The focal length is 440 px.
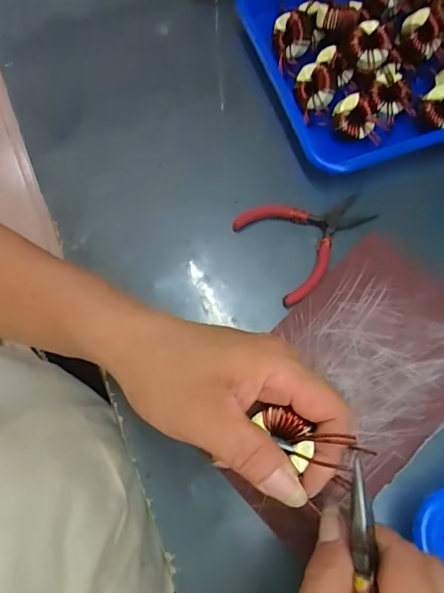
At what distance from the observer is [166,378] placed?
0.219 metres

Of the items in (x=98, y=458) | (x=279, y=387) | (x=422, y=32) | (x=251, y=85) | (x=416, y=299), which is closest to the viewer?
(x=279, y=387)

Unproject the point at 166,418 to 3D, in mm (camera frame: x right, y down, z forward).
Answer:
(-28, 62, 224)

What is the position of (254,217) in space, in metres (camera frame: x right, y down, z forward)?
(0.029, -0.071, 0.394)

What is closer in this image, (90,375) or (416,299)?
(416,299)

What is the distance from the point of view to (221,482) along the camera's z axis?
32.3 cm

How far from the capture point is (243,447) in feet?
0.719

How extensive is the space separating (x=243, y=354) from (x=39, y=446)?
6.40 inches

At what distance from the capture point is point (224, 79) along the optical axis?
0.478m

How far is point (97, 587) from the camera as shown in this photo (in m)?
0.278

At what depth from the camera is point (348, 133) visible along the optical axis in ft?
1.338

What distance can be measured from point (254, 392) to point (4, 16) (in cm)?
64.9

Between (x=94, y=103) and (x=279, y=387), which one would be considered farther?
(x=94, y=103)

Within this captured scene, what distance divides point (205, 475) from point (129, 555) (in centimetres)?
7.7

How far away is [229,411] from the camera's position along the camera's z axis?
0.222 m

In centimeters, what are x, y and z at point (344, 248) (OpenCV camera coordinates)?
(10.8, -4.2, 38.7)

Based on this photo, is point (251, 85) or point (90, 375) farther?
point (251, 85)

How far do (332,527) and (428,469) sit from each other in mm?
145

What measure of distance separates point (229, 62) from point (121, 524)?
0.456 m

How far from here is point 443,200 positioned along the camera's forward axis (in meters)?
0.404

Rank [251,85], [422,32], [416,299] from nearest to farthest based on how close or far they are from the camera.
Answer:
[416,299] < [422,32] < [251,85]

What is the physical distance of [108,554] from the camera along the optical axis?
295 millimetres
